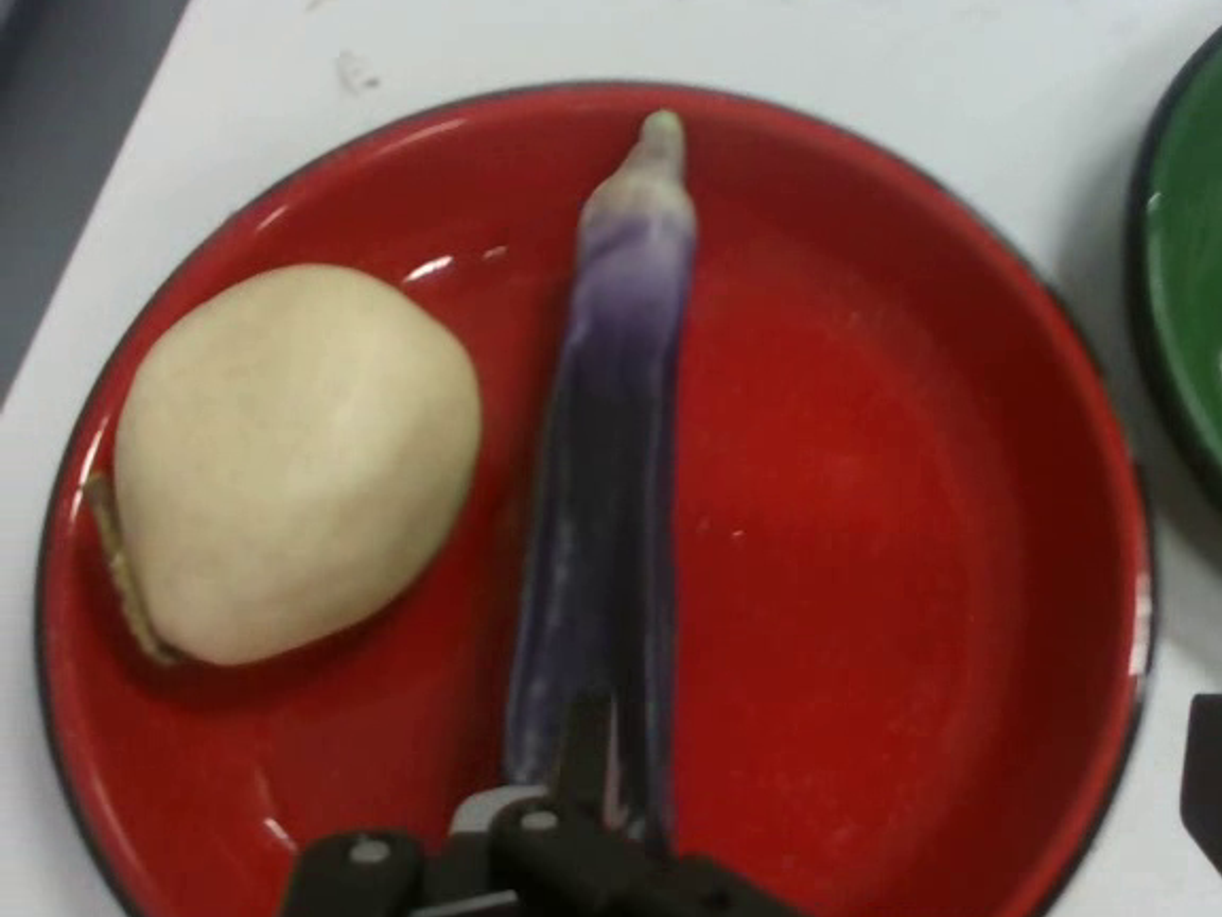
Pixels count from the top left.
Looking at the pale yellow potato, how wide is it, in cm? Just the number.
8.5
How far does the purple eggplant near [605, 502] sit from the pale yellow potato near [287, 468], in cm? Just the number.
6.6
